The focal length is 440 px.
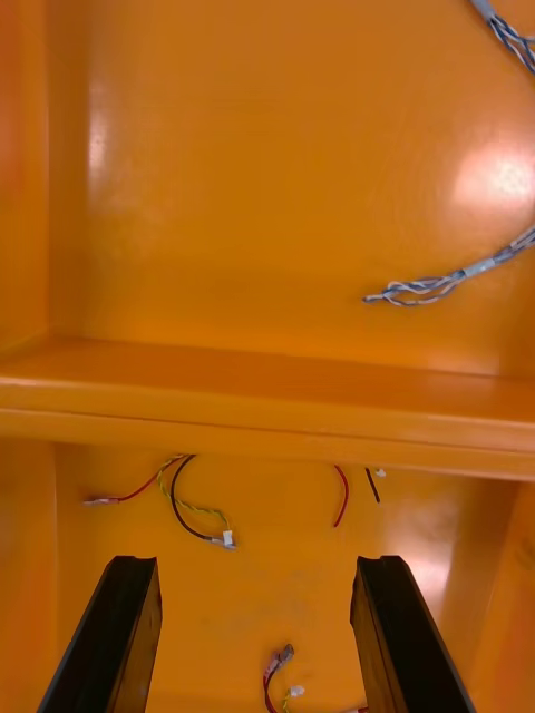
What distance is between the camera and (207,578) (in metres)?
0.296

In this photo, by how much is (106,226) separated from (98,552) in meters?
0.210

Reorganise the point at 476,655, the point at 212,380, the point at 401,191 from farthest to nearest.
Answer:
the point at 476,655 → the point at 401,191 → the point at 212,380

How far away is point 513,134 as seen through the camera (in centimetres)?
23.2

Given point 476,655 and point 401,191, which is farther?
point 476,655

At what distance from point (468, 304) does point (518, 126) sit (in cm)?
9.6

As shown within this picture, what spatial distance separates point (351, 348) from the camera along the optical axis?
0.259m

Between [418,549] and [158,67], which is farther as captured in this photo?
[418,549]

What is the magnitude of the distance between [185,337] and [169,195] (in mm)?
79

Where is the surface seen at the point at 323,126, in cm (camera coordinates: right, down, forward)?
(3.5, -12.1, 23.0)

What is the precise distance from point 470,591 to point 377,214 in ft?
0.859

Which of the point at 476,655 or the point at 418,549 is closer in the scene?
the point at 418,549

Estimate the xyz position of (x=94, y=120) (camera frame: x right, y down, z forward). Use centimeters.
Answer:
(-8.6, -12.4, 23.0)

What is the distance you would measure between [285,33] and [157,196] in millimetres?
104

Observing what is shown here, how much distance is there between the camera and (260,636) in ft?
1.012

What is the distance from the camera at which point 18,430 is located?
0.202 meters

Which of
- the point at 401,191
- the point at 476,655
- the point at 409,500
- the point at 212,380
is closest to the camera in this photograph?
the point at 212,380

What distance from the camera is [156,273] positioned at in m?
0.249

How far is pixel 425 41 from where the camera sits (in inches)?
8.71

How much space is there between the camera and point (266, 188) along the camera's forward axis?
9.36 inches

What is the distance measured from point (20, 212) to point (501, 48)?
25.8 cm

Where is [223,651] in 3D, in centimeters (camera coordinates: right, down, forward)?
(-2.5, 21.1, 31.1)

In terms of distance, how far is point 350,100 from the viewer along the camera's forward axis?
0.228 meters
